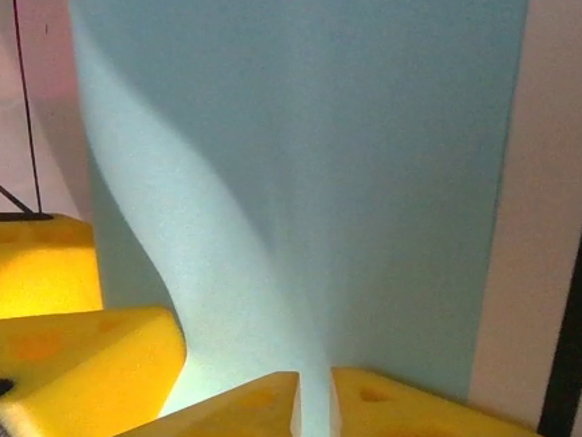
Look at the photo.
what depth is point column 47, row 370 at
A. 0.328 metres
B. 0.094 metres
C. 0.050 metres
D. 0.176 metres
B

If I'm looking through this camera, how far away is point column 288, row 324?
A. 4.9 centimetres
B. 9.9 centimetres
B

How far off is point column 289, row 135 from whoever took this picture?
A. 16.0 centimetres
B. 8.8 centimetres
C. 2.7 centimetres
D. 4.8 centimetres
B

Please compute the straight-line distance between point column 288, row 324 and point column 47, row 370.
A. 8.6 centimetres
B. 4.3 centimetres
B

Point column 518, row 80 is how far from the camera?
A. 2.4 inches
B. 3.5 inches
A

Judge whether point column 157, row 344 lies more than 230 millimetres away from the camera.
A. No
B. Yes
A

